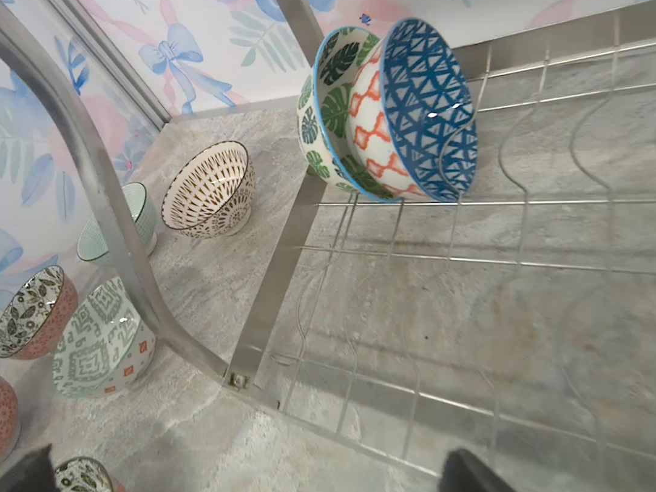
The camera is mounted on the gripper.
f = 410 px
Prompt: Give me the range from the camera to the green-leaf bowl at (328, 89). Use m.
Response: 0.286 m

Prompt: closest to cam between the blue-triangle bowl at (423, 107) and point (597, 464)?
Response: point (597, 464)

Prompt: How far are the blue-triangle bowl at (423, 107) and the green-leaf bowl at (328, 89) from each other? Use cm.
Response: 9.1 cm

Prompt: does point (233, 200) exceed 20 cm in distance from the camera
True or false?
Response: true

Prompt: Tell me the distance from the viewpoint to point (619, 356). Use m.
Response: 0.254 m

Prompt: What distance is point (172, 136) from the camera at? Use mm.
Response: 651 mm

